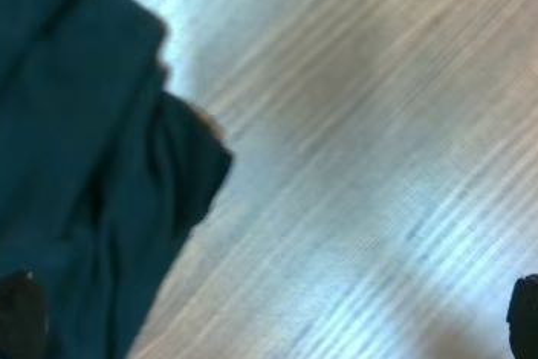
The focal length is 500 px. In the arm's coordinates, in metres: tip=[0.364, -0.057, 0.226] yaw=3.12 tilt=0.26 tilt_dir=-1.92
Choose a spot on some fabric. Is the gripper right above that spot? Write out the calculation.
Fabric: pixel (0, 153)
Where the gripper would land: (247, 107)
Gap right in the image ≈ -0.156 m
Gap up in the image ≈ -0.027 m
Image right, in the arm's axes = (cos(yaw), sin(yaw)) = (cos(3.12), sin(3.12)) = (-1.000, 0.022)
Image up, in the arm's axes = (-sin(yaw), cos(yaw)) = (-0.022, -1.000)
Move = gap right · image right + gap up · image up = -0.156 · (-1.000, 0.022) + (-0.027) · (-0.022, -1.000) = (0.157, 0.024) m
New position = tip + move = (0.364, -0.057) + (0.157, 0.024) = (0.521, -0.033) m
Distance to move = √(0.157² + 0.024²) = 0.159 m
Lined up (within 0.02 m)? 0.159 ≥ 0.02, so no
